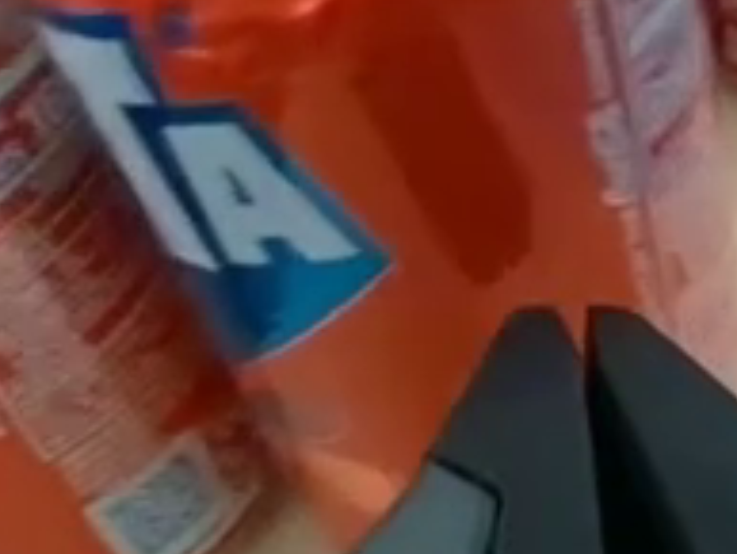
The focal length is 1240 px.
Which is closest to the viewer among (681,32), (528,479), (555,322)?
(528,479)

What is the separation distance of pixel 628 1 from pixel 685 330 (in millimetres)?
49

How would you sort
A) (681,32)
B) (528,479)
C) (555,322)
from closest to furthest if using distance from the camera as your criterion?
(528,479) < (555,322) < (681,32)

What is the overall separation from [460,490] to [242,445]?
0.370ft

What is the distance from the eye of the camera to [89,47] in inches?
4.52

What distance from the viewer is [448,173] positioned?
4.65 inches

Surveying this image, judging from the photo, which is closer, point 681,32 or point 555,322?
point 555,322

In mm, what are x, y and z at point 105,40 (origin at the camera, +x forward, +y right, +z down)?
(113, -24, -22)

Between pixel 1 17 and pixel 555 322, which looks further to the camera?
pixel 1 17

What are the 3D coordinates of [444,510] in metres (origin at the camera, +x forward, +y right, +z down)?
(0.070, 0.004, 0.013)

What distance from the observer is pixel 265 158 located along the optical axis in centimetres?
11.7

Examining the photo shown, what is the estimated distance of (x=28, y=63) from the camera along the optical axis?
13.8cm

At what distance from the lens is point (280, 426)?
6.09 inches

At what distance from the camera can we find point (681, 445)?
77 mm

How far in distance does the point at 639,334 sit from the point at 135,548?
0.334ft

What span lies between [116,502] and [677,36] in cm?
9.6

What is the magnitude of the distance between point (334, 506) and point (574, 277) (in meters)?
0.052

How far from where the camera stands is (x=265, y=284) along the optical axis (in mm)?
131

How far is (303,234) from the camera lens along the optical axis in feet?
0.405

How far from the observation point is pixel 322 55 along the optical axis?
0.108m

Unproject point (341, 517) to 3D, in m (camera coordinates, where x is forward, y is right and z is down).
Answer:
(0.168, -0.003, 0.031)

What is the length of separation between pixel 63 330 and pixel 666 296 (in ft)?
0.236

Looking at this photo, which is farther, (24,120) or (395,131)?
(24,120)
